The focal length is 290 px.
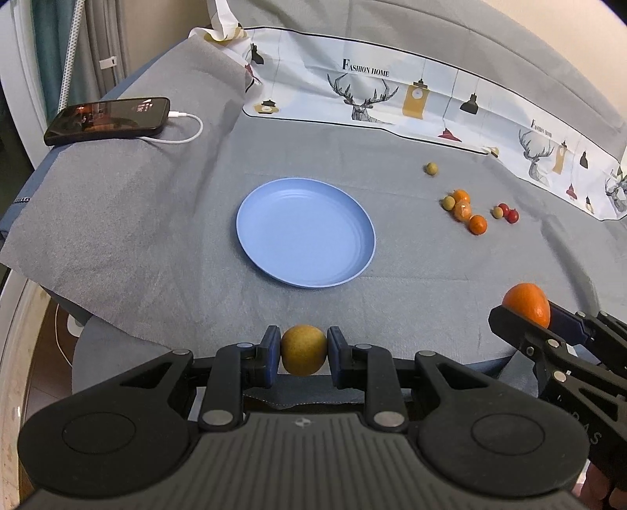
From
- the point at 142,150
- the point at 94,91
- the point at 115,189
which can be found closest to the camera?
the point at 115,189

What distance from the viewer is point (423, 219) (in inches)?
19.29

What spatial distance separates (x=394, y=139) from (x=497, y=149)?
1.112 feet

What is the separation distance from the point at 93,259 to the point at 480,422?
0.268 m

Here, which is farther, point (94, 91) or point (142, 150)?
point (94, 91)

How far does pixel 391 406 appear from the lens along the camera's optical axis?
0.064m

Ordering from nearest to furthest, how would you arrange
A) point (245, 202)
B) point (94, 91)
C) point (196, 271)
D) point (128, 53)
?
1. point (196, 271)
2. point (245, 202)
3. point (94, 91)
4. point (128, 53)

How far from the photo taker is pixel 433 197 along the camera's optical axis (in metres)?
0.529

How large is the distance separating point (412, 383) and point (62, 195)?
0.303 meters

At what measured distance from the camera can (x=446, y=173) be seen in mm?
583

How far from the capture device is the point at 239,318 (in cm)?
33.6

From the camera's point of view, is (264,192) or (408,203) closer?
(264,192)

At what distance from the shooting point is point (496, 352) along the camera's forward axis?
36.5 centimetres

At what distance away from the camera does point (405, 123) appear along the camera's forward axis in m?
0.664

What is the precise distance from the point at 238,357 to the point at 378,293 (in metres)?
0.324

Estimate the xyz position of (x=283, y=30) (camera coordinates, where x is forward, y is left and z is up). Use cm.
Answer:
(52.4, 5.3, 54.1)

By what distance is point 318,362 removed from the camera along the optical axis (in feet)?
0.412

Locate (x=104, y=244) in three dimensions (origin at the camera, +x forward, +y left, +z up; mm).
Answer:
(210, 176, 15)

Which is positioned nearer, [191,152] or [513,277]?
[191,152]

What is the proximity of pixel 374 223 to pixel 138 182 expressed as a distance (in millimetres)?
351

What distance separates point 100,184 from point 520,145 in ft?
3.385

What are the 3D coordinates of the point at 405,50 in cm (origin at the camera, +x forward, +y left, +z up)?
(55.6, -24.8, 52.6)

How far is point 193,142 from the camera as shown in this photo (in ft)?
1.148
